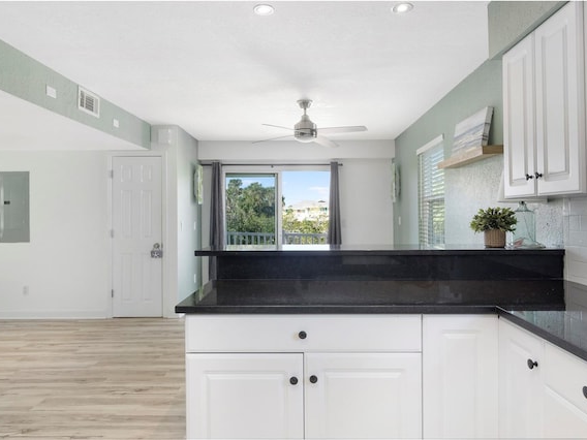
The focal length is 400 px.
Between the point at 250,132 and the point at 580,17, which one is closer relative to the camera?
the point at 580,17

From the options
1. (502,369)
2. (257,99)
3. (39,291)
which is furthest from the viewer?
(39,291)

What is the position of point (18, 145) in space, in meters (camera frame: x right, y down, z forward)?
(-3.17, -0.86, 4.70)

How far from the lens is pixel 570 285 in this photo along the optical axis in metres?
1.99

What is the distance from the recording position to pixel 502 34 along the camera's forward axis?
2.13m

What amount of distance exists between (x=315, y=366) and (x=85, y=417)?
188 cm

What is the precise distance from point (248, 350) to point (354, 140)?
198 inches

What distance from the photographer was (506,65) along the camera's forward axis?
2127 millimetres

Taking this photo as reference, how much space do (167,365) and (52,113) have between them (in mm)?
2272

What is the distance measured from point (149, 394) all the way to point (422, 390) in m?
2.13

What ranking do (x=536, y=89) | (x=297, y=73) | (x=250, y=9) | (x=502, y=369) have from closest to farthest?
(x=502, y=369) < (x=536, y=89) < (x=250, y=9) < (x=297, y=73)

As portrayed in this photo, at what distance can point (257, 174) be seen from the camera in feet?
21.3

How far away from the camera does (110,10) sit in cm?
229

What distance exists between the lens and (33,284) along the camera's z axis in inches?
207

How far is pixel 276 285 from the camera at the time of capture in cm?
208

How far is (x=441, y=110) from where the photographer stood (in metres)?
4.08

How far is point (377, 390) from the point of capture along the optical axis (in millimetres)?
1602

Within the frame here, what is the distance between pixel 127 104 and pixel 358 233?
3.83 m

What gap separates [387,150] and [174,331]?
4016 mm

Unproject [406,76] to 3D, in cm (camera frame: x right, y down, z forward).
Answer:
(96, -121, 339)

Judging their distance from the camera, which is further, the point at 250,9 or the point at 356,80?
the point at 356,80

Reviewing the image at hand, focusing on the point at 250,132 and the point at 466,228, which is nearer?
the point at 466,228

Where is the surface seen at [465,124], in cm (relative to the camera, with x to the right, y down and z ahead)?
(145, -81, 336)
